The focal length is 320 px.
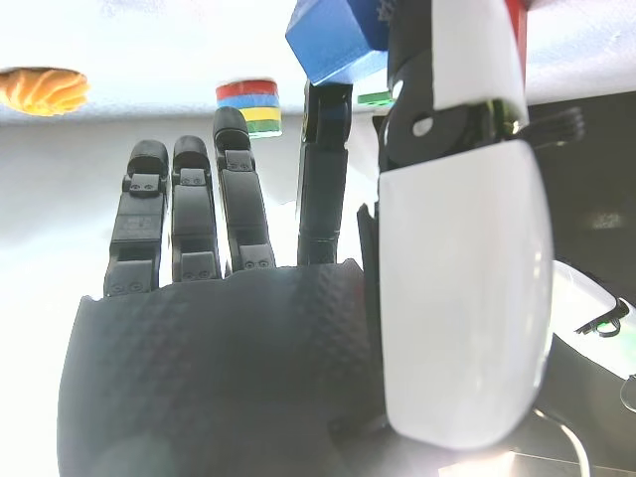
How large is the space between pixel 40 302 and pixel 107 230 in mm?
93

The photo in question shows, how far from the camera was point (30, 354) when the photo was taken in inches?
11.44

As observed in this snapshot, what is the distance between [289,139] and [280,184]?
67 millimetres

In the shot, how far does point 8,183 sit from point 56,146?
55mm

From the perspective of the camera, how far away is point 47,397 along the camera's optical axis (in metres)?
0.299

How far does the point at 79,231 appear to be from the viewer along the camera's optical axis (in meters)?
0.306

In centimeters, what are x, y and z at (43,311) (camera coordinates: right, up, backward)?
(-26.8, -5.4, -29.3)

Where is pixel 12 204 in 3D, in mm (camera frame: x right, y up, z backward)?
(-288, 49, -280)

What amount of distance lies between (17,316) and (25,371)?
5.5cm

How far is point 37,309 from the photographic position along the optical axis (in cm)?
29.1

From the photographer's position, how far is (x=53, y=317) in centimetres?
29.8

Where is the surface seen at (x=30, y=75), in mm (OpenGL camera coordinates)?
(-164, 103, -167)

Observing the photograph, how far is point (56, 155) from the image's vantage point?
30.0 centimetres

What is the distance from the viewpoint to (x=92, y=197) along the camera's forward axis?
313mm

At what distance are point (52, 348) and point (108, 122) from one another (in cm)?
23.9

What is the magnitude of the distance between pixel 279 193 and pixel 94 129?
0.215 metres

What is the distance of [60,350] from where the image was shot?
0.303m

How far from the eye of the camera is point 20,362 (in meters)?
0.287
